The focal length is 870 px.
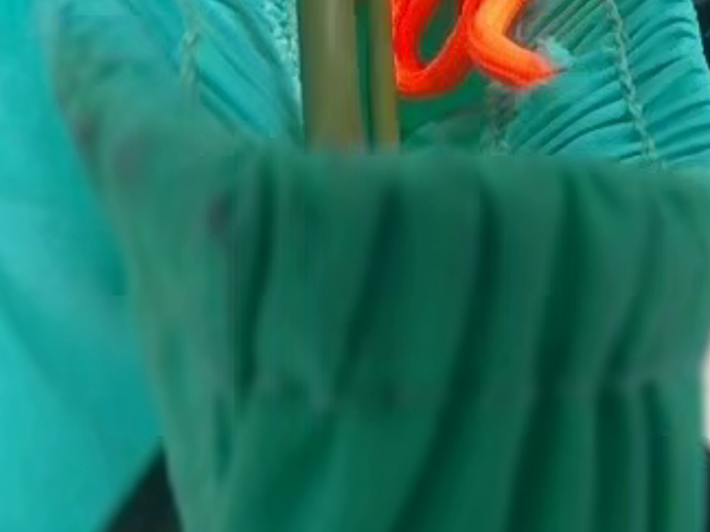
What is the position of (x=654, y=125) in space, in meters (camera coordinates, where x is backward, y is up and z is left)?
(-0.108, 0.017, -0.037)

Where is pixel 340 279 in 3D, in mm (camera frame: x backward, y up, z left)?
(-67, -1, 1)

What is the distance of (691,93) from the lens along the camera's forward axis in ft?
0.351

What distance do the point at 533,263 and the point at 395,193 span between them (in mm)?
13

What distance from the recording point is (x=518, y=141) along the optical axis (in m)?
0.115

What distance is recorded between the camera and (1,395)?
0.176 metres

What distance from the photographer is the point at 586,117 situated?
11.2 cm

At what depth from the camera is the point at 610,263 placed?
0.071 meters

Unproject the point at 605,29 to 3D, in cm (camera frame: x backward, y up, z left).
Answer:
(-11.3, 3.1, -3.3)

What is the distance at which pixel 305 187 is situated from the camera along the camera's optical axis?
0.067 meters

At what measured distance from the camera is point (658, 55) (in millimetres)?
109

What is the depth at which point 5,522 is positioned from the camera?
0.170 metres

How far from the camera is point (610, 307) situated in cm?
7.1
